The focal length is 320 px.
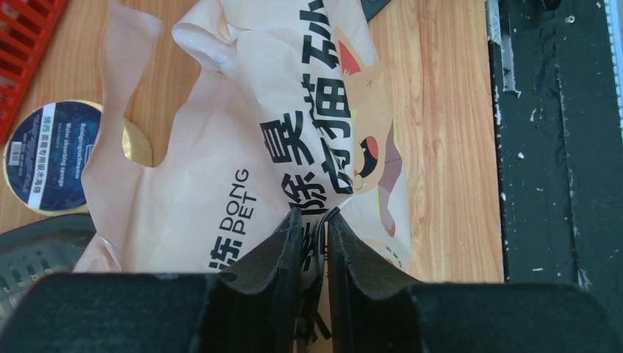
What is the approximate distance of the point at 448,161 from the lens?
0.303 m

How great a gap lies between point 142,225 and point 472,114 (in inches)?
11.65

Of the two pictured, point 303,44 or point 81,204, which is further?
point 81,204

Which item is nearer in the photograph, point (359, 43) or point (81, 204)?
point (359, 43)

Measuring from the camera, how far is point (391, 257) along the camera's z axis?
17.3cm

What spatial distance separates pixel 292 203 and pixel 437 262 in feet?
0.668

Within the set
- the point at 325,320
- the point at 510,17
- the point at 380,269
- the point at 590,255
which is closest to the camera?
the point at 380,269

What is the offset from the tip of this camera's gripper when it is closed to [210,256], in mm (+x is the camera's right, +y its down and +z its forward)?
(-49, 19, 1)

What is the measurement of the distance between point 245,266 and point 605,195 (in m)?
0.356

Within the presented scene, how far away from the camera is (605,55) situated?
31.2 cm

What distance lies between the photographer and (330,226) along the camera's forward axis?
4.85 inches

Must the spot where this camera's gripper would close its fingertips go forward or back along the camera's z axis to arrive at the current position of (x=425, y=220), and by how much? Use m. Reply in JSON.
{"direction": "forward", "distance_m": 0.146}

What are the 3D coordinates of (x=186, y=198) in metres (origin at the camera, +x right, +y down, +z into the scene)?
(-0.065, 0.010, 0.157)

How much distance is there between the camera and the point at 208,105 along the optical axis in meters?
0.165

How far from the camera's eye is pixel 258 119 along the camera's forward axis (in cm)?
13.1

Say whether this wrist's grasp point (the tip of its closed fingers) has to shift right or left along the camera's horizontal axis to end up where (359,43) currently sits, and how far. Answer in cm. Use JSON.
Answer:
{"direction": "right", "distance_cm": 2.5}

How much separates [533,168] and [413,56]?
15.8 centimetres

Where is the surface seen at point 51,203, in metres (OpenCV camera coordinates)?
(-0.218, 0.019, 0.257)

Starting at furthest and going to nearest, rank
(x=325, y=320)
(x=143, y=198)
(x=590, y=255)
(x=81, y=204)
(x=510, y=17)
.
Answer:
(x=510, y=17), (x=590, y=255), (x=81, y=204), (x=143, y=198), (x=325, y=320)

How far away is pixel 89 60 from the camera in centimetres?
31.7

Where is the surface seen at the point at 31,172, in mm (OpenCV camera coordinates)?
(-238, -6, 262)

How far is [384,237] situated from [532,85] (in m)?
0.250

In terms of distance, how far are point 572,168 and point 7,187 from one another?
536 mm

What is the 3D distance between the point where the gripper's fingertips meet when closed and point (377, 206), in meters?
0.056

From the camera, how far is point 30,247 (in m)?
0.219

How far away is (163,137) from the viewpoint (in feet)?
1.004

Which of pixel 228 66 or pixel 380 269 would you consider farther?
pixel 228 66
